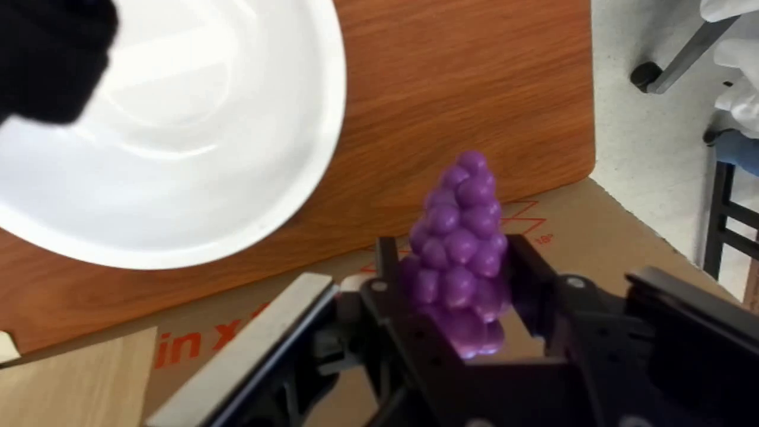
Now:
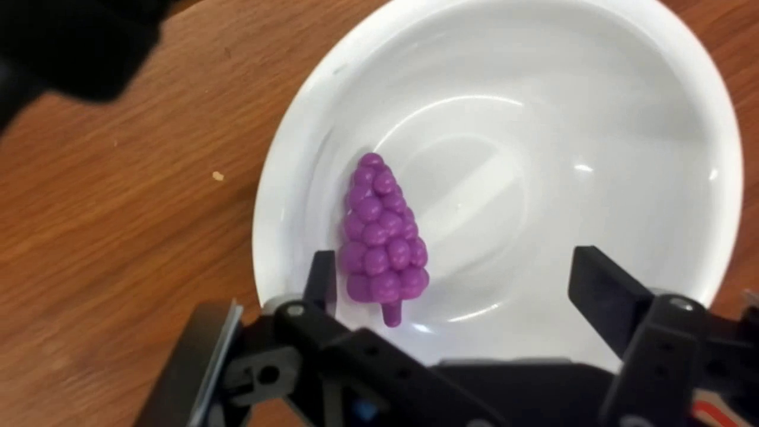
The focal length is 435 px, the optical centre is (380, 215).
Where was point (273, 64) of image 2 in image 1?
out of view
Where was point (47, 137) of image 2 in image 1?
out of view
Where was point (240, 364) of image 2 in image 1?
on the gripper
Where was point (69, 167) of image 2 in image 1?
out of view
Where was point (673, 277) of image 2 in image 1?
[297, 138]
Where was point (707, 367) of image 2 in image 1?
on the gripper
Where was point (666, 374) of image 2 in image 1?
on the gripper
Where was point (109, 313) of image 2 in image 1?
out of view
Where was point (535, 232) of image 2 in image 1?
[201, 76]
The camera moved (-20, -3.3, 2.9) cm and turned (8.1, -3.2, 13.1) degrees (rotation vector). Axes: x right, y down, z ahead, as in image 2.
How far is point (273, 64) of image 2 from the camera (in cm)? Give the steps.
Same point in image 1: out of view, so can't triangulate
Depth ≈ 21.1 cm
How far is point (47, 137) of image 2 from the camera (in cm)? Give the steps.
Same point in image 1: out of view, so can't triangulate
Depth ≈ 20.3 cm
